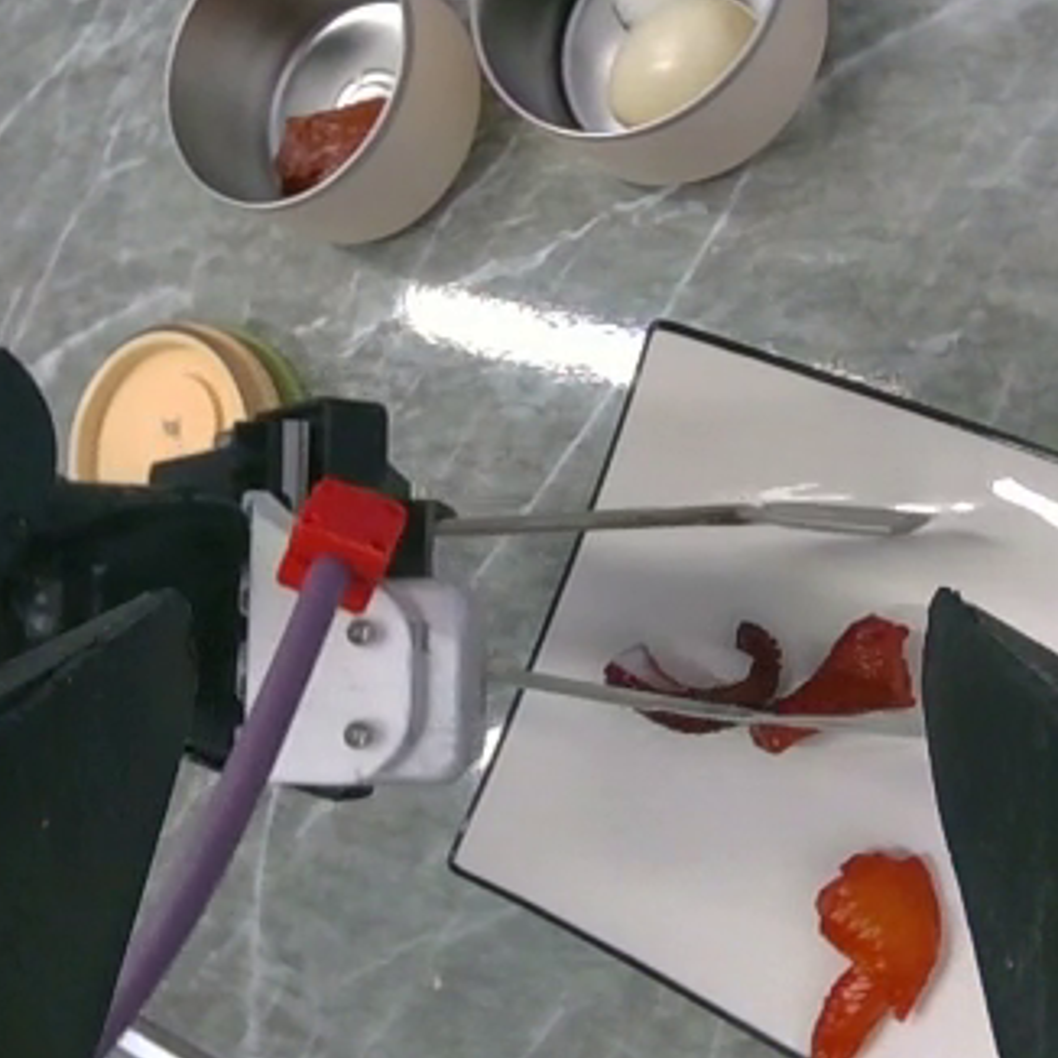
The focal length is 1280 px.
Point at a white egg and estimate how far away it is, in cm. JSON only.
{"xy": [683, 50], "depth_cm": 44.0}
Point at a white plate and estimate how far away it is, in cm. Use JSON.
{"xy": [676, 848], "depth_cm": 44.0}
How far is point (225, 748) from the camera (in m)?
0.303
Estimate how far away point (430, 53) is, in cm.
47.8
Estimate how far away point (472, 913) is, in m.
0.490
